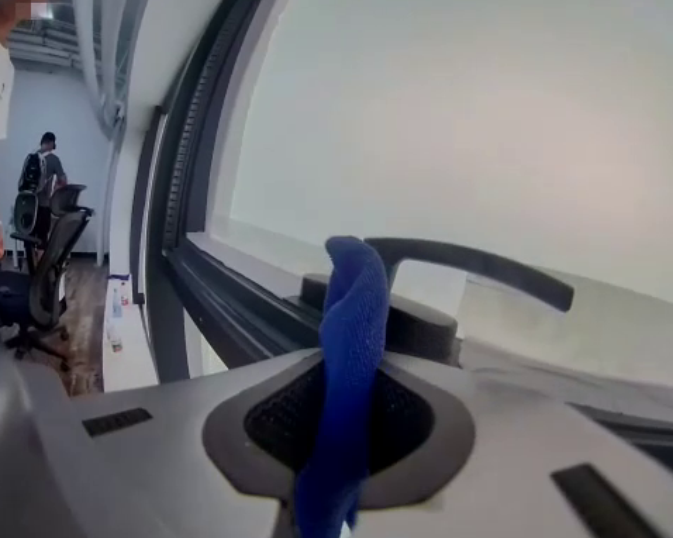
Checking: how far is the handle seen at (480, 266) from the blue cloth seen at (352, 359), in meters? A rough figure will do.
roughly 0.08 m
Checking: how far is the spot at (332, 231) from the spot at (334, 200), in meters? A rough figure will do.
roughly 0.03 m
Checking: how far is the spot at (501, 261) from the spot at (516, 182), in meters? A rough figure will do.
roughly 0.06 m
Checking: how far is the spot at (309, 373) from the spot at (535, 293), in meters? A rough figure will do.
roughly 0.11 m
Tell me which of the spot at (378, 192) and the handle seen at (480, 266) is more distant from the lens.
the spot at (378, 192)
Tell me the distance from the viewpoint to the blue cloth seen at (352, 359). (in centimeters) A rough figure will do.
roughly 9 cm
